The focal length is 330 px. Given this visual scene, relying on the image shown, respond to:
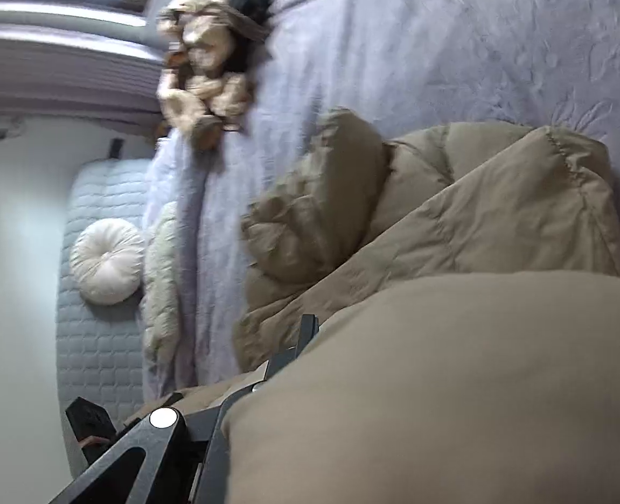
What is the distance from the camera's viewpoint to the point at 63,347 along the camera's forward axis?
112.8cm

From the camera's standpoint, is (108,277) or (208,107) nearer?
(208,107)

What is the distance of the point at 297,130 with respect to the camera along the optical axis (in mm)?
477

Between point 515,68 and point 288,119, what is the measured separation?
14.58 inches

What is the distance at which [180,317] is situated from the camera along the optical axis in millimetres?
828

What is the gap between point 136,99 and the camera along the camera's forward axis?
5.718ft

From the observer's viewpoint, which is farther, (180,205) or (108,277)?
(108,277)

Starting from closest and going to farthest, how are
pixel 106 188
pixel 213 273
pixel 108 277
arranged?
pixel 213 273, pixel 108 277, pixel 106 188

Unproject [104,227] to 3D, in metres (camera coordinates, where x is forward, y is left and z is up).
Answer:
(1.299, 0.922, 0.104)

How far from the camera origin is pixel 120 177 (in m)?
1.546

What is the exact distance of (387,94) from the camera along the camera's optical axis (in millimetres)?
325

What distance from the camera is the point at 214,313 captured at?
2.446 ft

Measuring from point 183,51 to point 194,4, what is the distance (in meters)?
0.161

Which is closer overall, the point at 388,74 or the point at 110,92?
the point at 388,74

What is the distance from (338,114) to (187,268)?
683 millimetres

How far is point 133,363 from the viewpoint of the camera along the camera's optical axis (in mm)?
1207

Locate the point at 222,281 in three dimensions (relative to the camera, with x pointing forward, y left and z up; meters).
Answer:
(0.717, 0.192, -0.065)

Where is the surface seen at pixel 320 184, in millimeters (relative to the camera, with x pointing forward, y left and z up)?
(289, -9, 59)

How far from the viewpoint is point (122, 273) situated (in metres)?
1.225

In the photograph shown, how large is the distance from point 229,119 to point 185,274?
407mm

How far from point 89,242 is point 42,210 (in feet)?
1.885

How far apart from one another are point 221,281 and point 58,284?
109.7 centimetres

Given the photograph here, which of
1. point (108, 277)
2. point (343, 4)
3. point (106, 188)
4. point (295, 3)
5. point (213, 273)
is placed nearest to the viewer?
point (343, 4)
